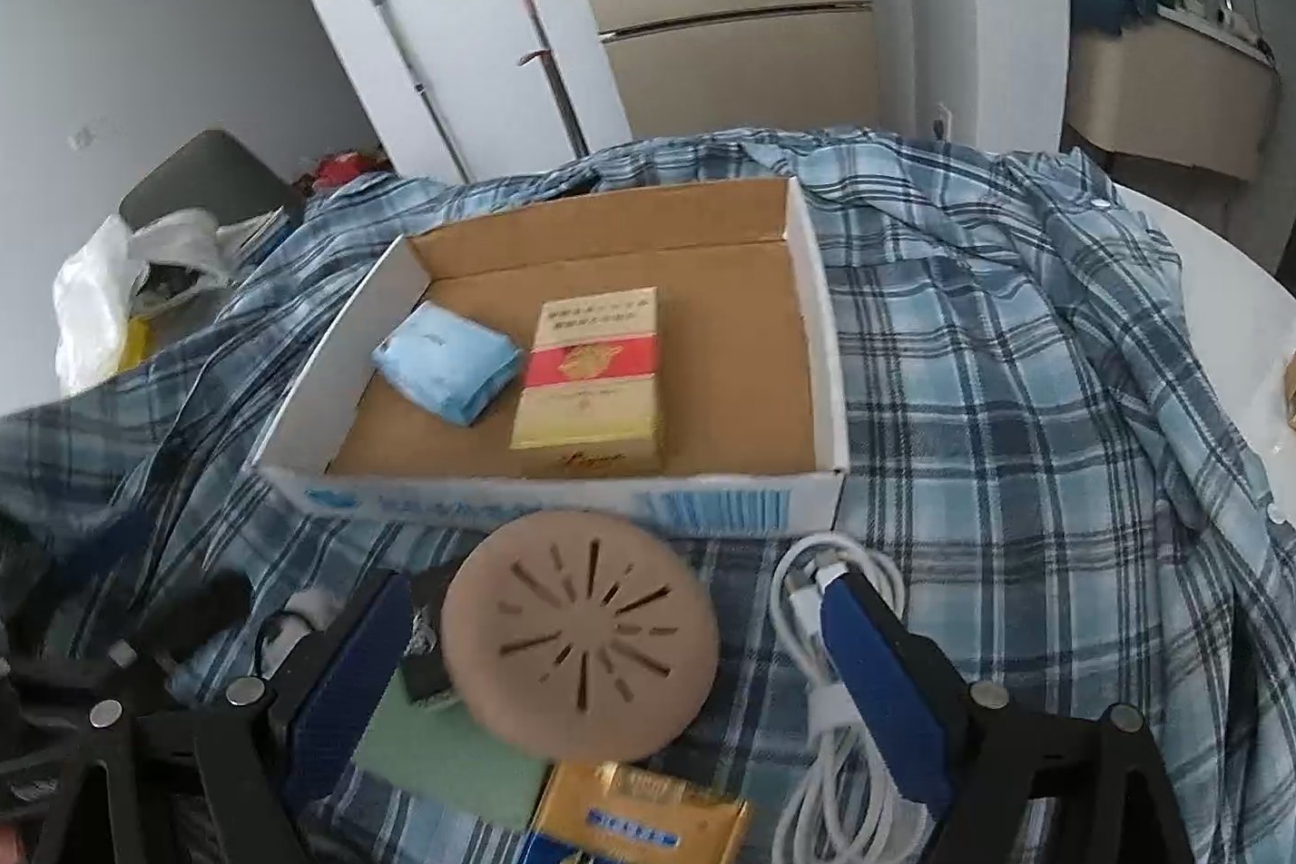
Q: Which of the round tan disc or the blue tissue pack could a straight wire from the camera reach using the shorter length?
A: The round tan disc.
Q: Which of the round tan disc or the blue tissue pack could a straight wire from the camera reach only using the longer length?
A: The blue tissue pack.
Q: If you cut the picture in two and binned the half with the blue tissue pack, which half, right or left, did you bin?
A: Left.
